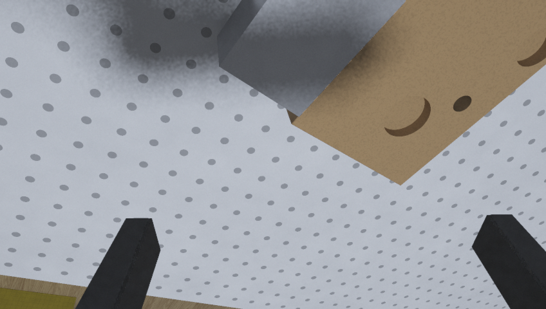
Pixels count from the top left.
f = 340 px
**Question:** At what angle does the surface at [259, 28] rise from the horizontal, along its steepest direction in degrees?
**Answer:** Approximately 0°.

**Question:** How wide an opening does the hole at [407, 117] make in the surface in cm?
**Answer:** Approximately 3.6 cm.

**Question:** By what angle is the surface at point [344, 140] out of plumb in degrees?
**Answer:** Approximately 90°.

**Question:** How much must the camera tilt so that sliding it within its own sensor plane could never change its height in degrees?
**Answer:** Approximately 40°.

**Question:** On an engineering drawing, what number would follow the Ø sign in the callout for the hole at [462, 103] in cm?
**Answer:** Approximately 1.4 cm.

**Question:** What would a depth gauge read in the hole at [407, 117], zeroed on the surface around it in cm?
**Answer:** Approximately 0.9 cm.

